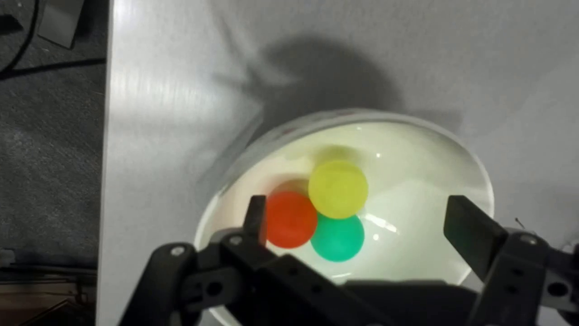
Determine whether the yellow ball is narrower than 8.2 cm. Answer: Yes.
